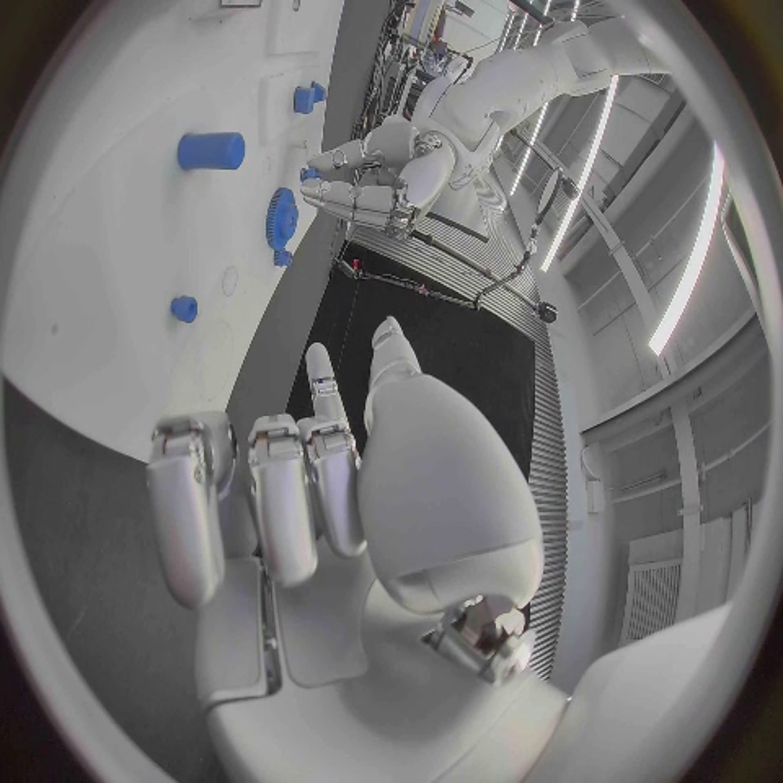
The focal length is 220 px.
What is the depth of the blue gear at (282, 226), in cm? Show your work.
Physical span ≈ 6.0 cm
Edge pixels: (282, 188), (282, 248)
Span in pixels = 248 - 188 = 60 px
Depth = focal length · physical span / span in pixels = 220 · 6.0 / 60 = 22.0 cm
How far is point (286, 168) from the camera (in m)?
0.195
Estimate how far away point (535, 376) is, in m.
1.083
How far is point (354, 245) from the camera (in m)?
0.954
